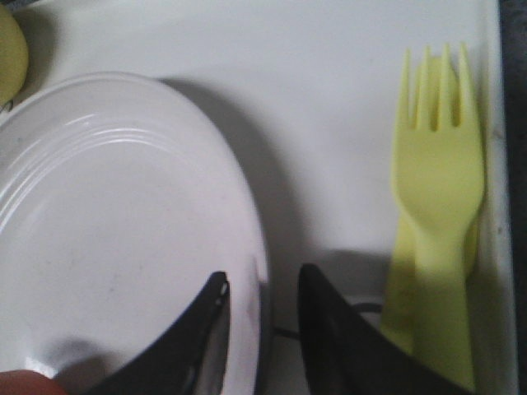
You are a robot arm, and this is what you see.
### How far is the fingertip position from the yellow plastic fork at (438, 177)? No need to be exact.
Roughly 6 centimeters

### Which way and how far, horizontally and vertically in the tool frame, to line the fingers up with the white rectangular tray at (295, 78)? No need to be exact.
Right: 1 centimeter, up: 6 centimeters

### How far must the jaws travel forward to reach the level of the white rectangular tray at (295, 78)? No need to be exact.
Roughly 6 centimeters

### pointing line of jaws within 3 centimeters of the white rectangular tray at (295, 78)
No

